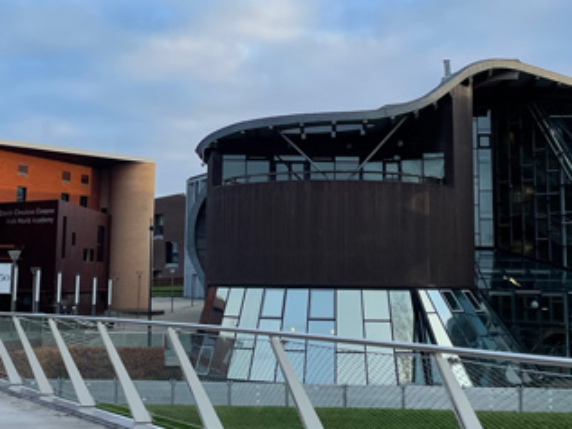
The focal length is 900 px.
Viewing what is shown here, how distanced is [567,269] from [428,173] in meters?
6.52

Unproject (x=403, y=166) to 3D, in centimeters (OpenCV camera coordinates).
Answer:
(476, -197, 3685)

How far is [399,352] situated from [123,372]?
393 cm

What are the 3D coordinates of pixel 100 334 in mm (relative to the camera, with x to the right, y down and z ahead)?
(-1975, 1266, 9568)

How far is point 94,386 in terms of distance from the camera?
10.0 metres

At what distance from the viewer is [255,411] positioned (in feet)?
24.3

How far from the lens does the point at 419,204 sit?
29498mm

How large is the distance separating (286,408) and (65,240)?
5303 cm

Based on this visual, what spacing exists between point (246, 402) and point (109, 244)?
64.8 m

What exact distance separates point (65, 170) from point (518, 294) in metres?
42.6

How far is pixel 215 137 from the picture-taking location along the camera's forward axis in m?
34.9

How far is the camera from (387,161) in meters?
36.8

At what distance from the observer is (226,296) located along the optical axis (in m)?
30.5

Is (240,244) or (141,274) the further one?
(141,274)

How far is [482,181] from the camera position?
131 feet

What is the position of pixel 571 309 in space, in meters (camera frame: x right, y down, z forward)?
(9.76, 3.22, 31.47)

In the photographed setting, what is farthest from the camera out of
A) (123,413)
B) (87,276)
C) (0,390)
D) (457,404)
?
(87,276)

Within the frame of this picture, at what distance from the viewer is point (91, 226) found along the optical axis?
6476 cm

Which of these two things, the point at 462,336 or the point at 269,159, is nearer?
the point at 462,336

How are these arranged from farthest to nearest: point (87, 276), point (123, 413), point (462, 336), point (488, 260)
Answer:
point (87, 276), point (488, 260), point (462, 336), point (123, 413)

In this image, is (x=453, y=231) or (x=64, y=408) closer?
(x=64, y=408)

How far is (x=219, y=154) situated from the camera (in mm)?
35820

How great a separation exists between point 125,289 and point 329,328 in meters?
45.4
